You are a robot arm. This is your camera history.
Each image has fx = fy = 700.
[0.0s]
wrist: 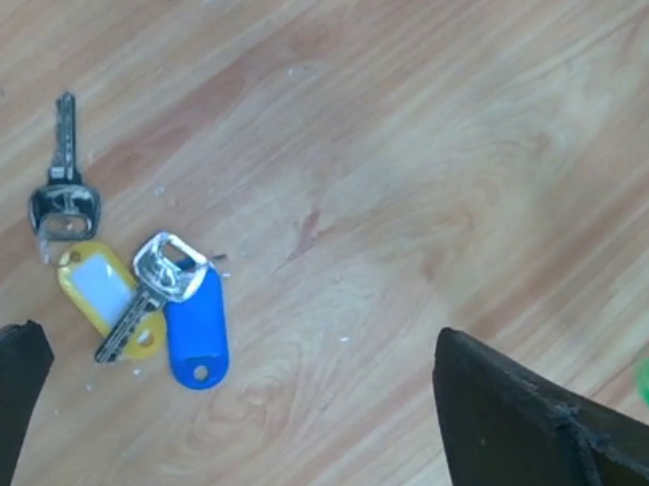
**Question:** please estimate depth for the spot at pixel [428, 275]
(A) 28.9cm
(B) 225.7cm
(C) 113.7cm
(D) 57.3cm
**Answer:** A

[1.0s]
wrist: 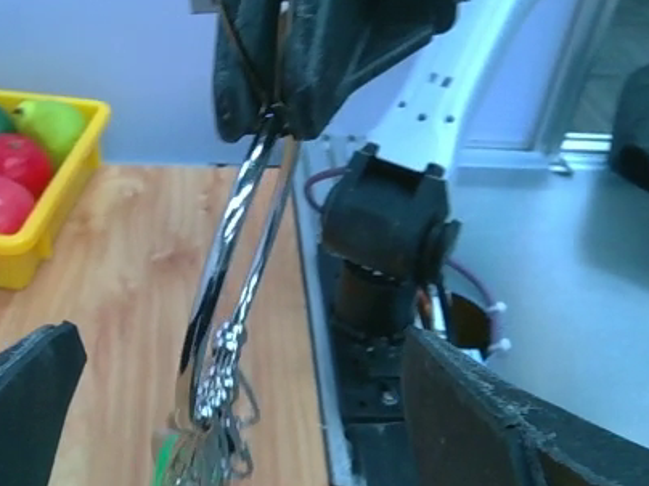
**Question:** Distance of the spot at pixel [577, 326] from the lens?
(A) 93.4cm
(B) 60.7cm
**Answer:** B

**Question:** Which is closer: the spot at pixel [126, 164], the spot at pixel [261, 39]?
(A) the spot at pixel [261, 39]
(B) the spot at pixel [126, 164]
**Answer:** A

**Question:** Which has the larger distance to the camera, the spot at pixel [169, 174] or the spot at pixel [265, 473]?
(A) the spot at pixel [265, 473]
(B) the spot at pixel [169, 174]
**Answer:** B

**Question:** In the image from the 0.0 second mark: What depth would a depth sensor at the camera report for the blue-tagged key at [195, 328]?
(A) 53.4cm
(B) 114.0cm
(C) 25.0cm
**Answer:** C

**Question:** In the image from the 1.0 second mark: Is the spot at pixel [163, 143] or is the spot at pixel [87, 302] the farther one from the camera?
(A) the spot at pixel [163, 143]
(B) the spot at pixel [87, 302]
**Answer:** A

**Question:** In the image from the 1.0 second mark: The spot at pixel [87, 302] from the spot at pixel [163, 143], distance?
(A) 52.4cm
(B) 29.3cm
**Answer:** B

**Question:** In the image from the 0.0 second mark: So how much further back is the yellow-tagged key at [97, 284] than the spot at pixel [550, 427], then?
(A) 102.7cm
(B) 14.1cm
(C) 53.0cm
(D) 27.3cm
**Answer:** B

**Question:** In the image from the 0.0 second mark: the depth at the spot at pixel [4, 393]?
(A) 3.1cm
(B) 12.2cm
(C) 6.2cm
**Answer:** B

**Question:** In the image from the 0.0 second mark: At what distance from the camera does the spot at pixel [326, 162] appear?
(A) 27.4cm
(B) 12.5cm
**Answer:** A

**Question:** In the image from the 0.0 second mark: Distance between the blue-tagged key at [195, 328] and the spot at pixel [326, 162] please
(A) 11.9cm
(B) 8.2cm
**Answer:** B

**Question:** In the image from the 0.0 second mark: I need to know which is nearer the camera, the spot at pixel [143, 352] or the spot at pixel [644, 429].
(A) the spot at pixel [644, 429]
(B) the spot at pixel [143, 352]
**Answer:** A

